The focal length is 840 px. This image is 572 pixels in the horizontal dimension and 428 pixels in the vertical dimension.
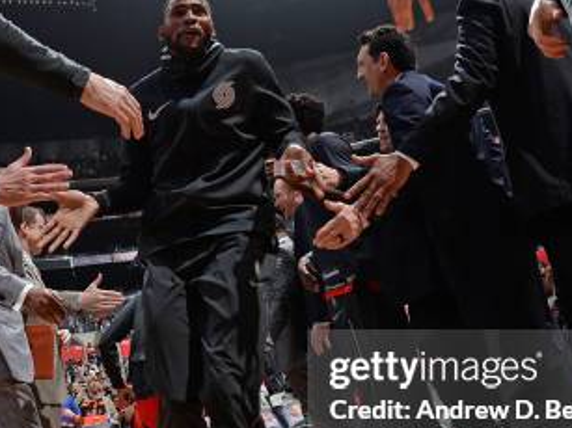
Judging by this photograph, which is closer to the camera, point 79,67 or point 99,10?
point 79,67

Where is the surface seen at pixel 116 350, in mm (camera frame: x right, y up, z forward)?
(-1181, -955, 5717)

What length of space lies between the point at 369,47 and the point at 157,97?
4.48 feet

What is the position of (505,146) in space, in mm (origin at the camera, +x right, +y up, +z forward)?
(769, 237, 3055)

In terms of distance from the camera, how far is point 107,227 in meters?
24.3

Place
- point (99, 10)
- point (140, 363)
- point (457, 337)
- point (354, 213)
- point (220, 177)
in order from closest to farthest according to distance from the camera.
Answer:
point (354, 213) → point (220, 177) → point (457, 337) → point (140, 363) → point (99, 10)

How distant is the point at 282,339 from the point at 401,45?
192cm

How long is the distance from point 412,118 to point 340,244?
147 centimetres

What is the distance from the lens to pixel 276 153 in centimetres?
306

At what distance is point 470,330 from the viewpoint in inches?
133

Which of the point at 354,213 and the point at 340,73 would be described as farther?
the point at 340,73

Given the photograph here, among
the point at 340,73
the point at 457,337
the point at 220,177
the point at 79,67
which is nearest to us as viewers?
the point at 79,67

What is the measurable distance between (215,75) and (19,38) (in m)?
1.40

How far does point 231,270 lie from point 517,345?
122cm

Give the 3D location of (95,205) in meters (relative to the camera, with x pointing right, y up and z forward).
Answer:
(-0.62, 0.03, 2.71)

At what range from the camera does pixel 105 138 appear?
23976mm

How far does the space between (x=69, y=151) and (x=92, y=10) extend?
599 centimetres

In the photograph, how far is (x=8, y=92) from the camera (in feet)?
66.4

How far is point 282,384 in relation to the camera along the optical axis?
1265 centimetres

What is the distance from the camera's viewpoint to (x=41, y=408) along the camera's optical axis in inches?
146

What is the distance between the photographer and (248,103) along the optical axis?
3.04 metres

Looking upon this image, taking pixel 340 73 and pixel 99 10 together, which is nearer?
pixel 99 10

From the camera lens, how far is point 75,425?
11.6 m
